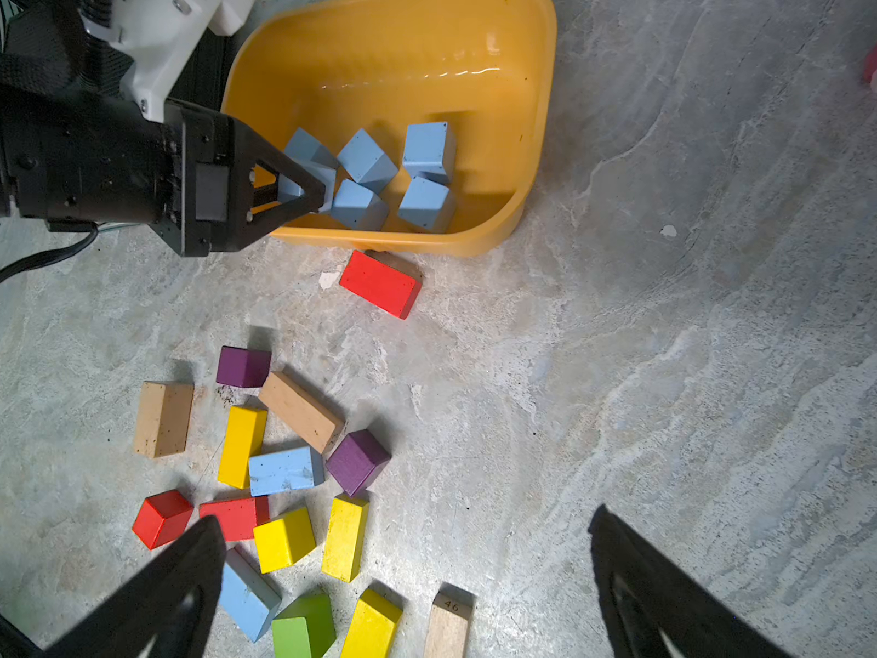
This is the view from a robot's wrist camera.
<question>If a loop walks image rows from top to bottom, which of the green block at <303, 627> or the blue block at <288, 469> does it hit first?</question>
<answer>the blue block</answer>
<question>Trimming the picture strip by strip from its top, does the blue cube at <431, 138> survive longer than the blue block at <288, 469>?</question>
<answer>no</answer>
<question>Which side of the blue cube at <431, 138> is the midpoint between the blue block at <288, 469> and the blue cube at <431, 138>, right or left?</question>
<answer>left</answer>
<question>Suppose a light puff of air blows the blue block at <288, 469> slightly toward the camera's right. Do the blue block at <288, 469> and the blue cube at <431, 138> end up closer together or further apart?</question>
<answer>closer together</answer>
